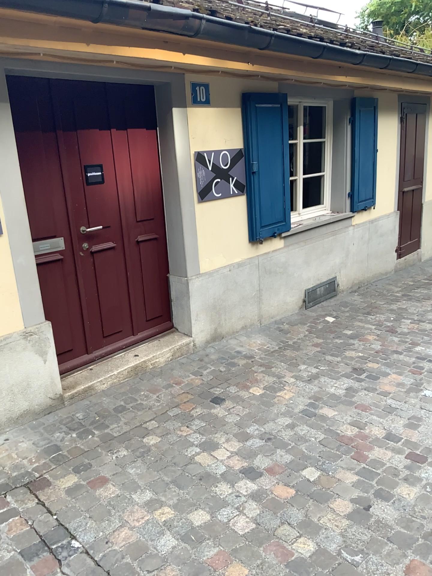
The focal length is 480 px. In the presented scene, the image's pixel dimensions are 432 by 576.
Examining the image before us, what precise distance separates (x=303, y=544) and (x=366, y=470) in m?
0.62

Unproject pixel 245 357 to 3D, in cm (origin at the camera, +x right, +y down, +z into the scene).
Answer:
(24, 61, 385)

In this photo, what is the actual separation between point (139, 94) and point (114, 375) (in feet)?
6.62

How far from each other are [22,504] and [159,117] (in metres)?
2.71

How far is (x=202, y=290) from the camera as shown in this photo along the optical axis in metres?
3.93

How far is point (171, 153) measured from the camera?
3.69 metres

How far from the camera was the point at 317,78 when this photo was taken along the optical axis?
170 inches

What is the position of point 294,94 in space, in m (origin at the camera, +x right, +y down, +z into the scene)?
(0.80, -1.87, 4.80)

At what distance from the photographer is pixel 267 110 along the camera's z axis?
13.8 feet

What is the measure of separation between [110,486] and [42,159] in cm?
193

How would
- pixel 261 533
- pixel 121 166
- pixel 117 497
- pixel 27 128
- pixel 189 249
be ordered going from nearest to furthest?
pixel 261 533 < pixel 117 497 < pixel 27 128 < pixel 121 166 < pixel 189 249

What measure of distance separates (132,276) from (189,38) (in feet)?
5.58

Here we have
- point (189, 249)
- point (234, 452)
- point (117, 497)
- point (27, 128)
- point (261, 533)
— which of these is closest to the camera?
point (261, 533)

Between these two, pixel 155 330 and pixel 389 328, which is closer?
pixel 155 330

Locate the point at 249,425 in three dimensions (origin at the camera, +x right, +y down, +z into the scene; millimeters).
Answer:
(206, 853, 2855)

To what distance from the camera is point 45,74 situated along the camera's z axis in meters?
2.79

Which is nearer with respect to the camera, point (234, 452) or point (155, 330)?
point (234, 452)

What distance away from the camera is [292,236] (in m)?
4.83

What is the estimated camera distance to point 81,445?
265 cm

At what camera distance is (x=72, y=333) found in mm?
3365

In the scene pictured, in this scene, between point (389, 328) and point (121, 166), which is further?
point (389, 328)

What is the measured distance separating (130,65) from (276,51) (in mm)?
1203

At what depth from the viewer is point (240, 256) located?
426 cm
